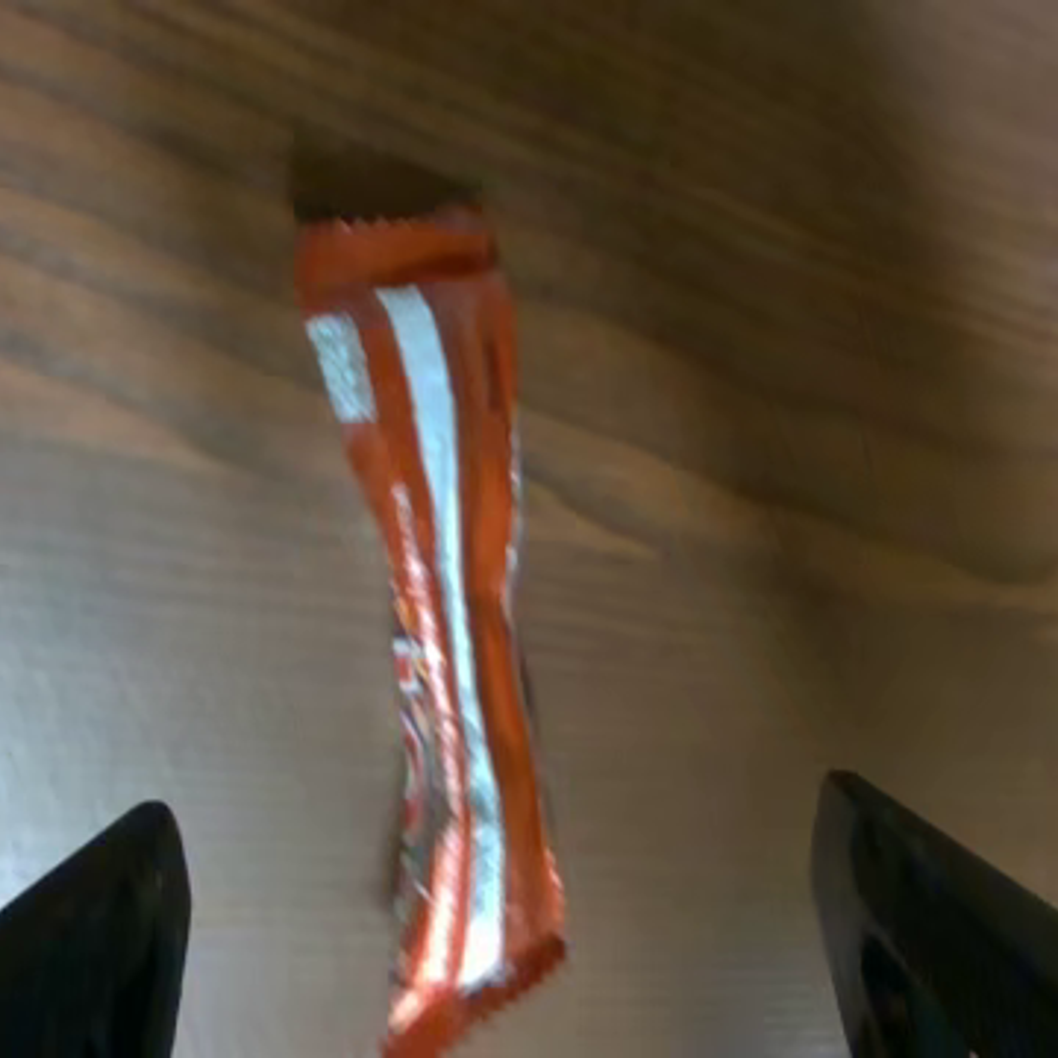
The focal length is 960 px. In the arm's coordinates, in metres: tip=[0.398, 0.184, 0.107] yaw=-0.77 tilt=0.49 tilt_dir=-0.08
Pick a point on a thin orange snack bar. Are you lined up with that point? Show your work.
Thin orange snack bar: at (442, 589)
Spot straight below the gripper: (265, 625)
Gap right in the picture ≈ 0.035 m
Gap up in the picture ≈ 0.008 m
Picture right, in the arm's axes = (cos(yaw), sin(yaw)) = (cos(-0.77), sin(-0.77)) = (0.718, -0.696)
Picture up, in the arm's axes = (-sin(yaw), cos(yaw)) = (0.696, 0.718)
Move = gap right * picture right + gap up * picture up = 0.035 * (0.718, -0.696) + 0.008 * (0.696, 0.718) = (0.031, -0.019) m
Goal = tip + move = (0.398, 0.184) + (0.031, -0.019) = (0.429, 0.165) m
Distance to move = sqrt(0.031^2 + (-0.019)^2) = 0.036 m
Lined up (within 0.02 m)? 0.036 >= 0.02, so no
